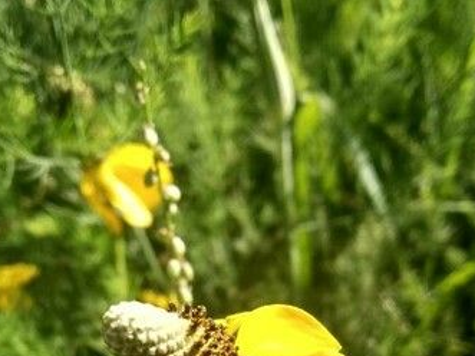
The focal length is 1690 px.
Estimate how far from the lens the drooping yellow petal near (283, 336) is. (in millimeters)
230
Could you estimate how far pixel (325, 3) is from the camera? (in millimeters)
360
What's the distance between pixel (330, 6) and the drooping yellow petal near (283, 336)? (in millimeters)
155
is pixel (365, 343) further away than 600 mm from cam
No
